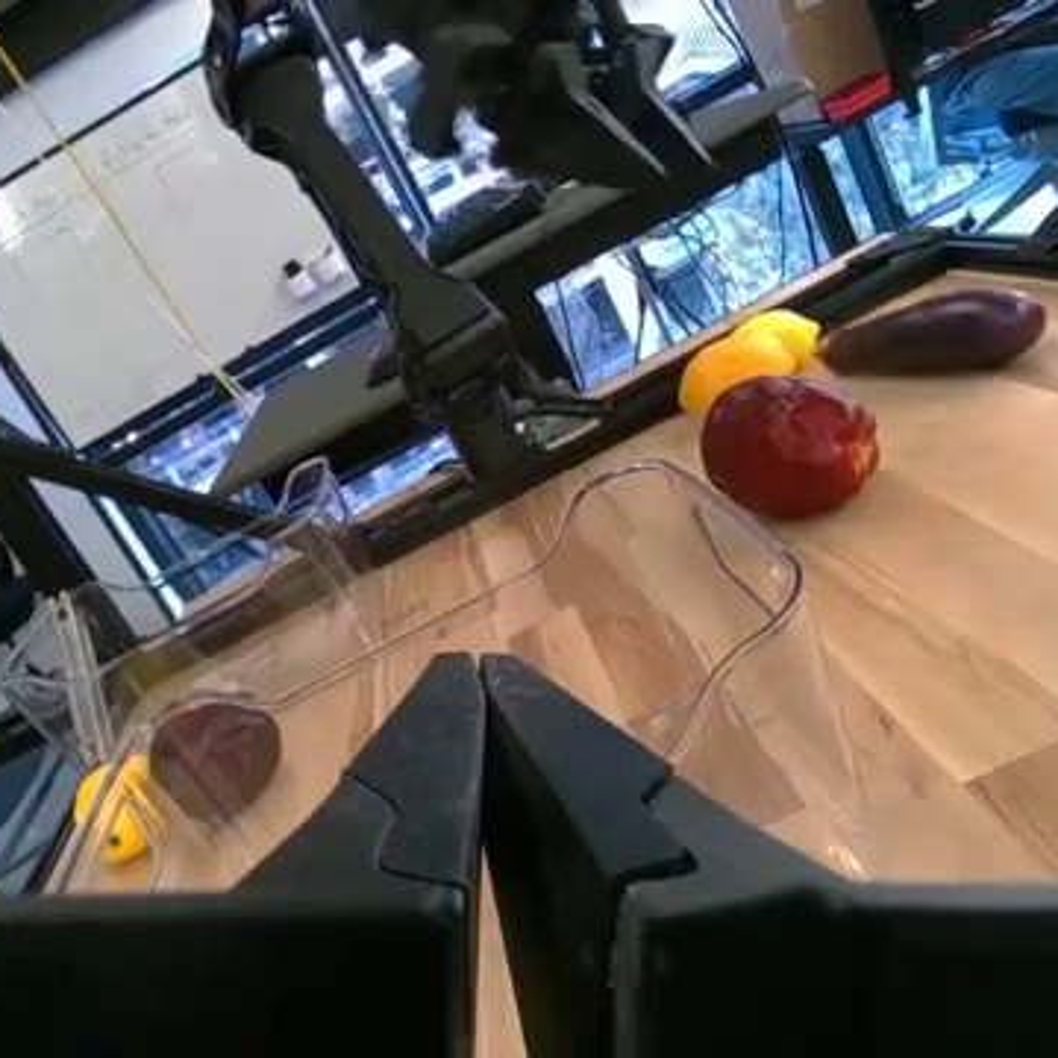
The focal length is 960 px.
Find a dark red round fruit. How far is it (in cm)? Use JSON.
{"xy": [216, 750], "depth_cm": 52.3}
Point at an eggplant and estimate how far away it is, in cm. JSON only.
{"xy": [959, 333], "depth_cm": 54.1}
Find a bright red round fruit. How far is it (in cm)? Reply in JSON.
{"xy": [789, 436], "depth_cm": 49.0}
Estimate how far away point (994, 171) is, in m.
2.627
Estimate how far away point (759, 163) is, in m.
1.011
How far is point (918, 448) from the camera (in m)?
0.504
